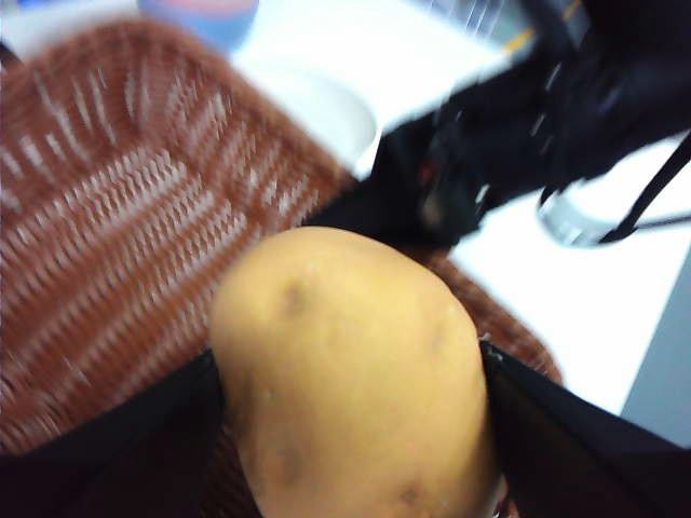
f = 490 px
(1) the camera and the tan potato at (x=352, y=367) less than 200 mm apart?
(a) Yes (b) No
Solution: (a)
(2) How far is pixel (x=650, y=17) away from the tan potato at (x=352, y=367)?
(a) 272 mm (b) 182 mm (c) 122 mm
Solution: (b)
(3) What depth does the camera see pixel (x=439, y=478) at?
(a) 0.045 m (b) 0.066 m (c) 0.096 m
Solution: (c)
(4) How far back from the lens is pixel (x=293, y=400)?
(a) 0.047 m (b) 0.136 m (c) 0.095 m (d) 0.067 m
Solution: (c)
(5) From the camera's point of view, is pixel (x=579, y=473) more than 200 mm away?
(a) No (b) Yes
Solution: (a)
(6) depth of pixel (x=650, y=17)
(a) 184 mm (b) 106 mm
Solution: (a)
